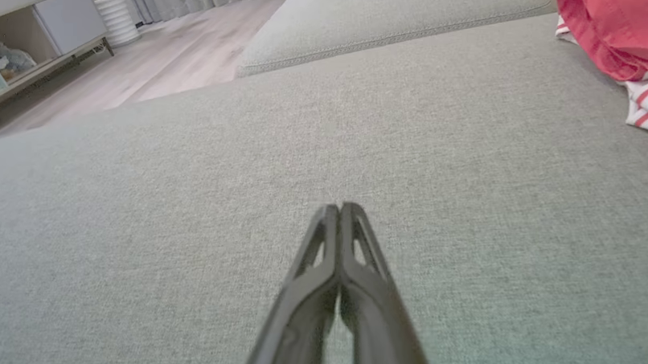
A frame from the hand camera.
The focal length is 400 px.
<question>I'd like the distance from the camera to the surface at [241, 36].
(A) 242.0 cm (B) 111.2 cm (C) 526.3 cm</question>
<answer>(A) 242.0 cm</answer>
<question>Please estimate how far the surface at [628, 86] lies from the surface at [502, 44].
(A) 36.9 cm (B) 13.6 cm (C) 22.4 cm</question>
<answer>(B) 13.6 cm</answer>
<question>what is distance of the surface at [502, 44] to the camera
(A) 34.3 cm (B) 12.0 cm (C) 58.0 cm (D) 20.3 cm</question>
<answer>(A) 34.3 cm</answer>
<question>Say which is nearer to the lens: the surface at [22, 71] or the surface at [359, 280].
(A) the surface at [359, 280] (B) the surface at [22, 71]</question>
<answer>(A) the surface at [359, 280]</answer>
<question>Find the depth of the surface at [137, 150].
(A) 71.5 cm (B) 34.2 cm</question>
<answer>(B) 34.2 cm</answer>
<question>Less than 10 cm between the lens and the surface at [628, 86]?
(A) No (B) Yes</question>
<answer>(A) No</answer>
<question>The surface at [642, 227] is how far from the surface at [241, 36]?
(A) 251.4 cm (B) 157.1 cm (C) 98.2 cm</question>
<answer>(A) 251.4 cm</answer>
